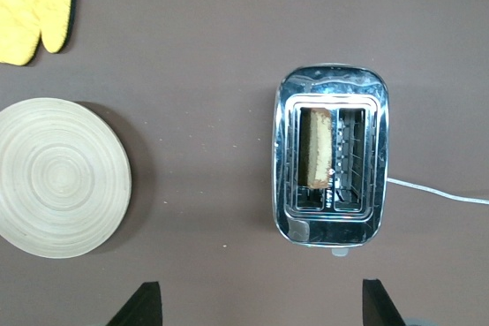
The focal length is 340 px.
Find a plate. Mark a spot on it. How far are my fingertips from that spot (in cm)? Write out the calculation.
Where the fingertips would meet: pixel (262, 286), depth: about 16.4 cm
Plate: pixel (65, 174), depth: about 65.5 cm
Ahead = object depth - fingertip depth = 65.5 - 16.4 = 49.1 cm
Right of the fingertips: about -41.2 cm
Down from the fingertips: about -3.6 cm
Total distance = sqrt(ahead^2 + right^2 + down^2) = sqrt(49.1^2 + (-41.2)^2 + (-3.6)^2) = 64.2 cm
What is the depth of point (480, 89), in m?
0.61
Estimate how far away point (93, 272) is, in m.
0.69
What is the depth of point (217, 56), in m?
0.63
